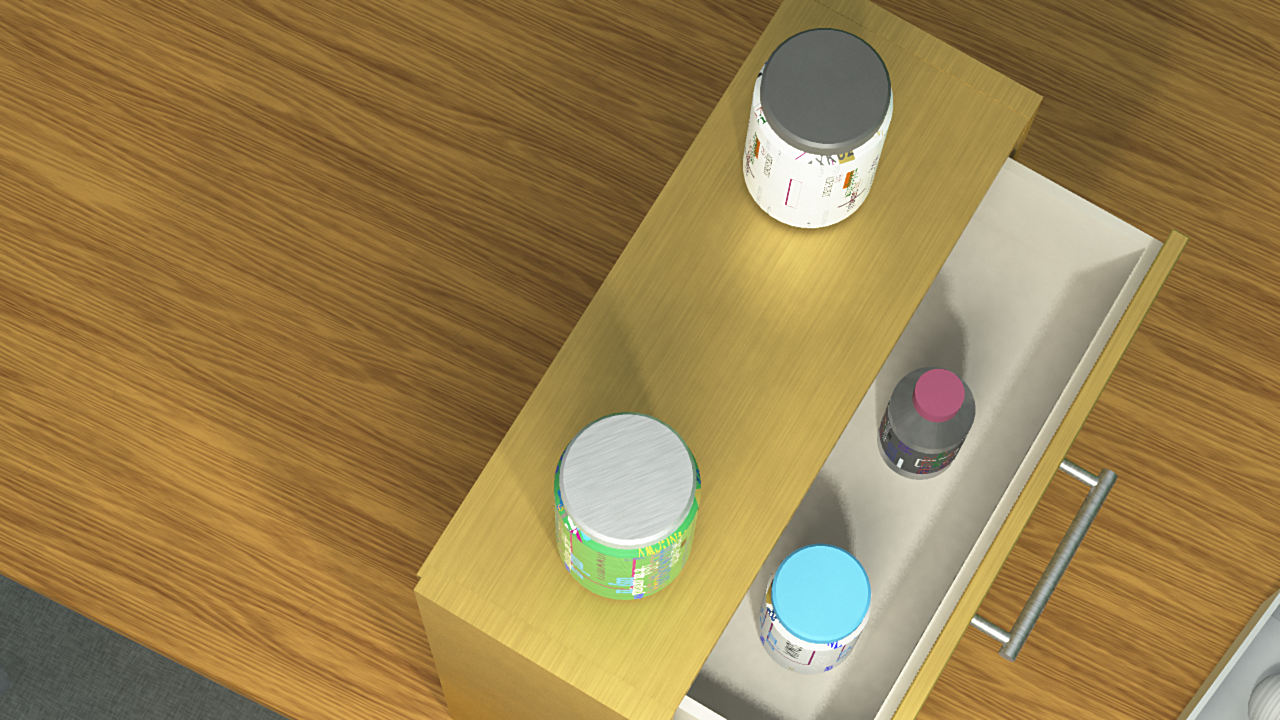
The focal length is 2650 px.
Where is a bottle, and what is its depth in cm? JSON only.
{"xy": [925, 423], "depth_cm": 160.7}
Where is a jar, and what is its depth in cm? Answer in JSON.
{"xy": [626, 505], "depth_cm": 140.0}
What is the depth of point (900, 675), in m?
1.555
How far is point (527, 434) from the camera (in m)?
1.549
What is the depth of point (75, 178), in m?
2.067
